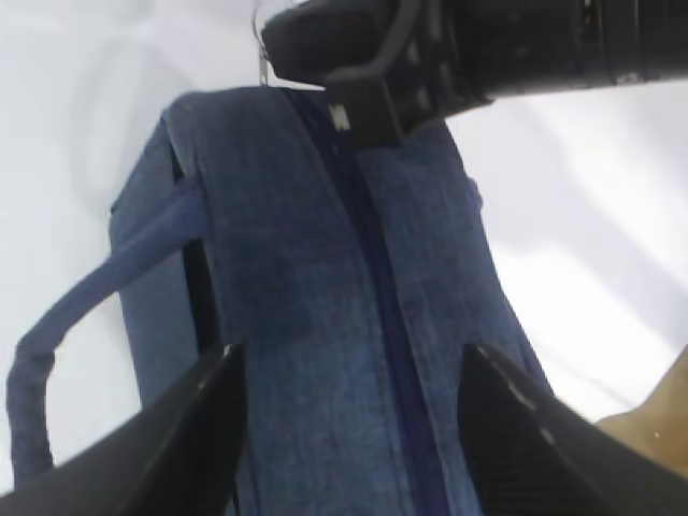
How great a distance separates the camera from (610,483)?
67 millimetres

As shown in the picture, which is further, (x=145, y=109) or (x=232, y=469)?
(x=145, y=109)

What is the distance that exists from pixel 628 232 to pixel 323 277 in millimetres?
404

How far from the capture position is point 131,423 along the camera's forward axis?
0.083 meters

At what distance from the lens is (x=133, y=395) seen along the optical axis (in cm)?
32.0

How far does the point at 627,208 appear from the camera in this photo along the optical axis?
0.472 meters

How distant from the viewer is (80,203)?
32.3 cm

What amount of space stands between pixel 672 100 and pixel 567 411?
1.745ft

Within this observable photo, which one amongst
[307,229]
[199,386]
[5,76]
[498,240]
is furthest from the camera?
[498,240]

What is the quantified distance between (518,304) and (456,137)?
14.2 cm

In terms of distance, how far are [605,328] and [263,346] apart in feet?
1.269

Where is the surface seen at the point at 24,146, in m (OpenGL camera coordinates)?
(-0.190, 0.056, -0.317)

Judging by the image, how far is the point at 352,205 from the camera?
0.169 m

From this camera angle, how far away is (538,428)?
8.1cm

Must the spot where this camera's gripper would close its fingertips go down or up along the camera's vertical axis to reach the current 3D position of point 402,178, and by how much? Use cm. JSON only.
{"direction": "up", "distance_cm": 5.3}

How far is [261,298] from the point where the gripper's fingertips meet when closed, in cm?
4.3

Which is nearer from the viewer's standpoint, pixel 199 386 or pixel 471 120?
pixel 199 386

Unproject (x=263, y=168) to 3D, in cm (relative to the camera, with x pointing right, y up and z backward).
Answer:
(-2.5, 2.3, -16.6)

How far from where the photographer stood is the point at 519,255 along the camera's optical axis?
1.401 feet

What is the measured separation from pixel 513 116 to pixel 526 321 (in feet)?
0.555

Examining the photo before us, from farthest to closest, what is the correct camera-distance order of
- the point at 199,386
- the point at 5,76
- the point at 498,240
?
the point at 498,240, the point at 5,76, the point at 199,386

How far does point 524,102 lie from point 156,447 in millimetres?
438

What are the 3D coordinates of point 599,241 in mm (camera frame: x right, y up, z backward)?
(219, -1, -457)

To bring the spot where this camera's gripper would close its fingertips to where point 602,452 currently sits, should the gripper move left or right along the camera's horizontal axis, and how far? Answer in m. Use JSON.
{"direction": "right", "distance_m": 0.034}

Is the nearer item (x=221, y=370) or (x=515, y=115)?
(x=221, y=370)

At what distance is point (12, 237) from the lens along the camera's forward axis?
30.9cm

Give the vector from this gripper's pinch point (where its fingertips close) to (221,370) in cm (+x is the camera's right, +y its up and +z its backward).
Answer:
(-2.5, 0.7, 2.1)
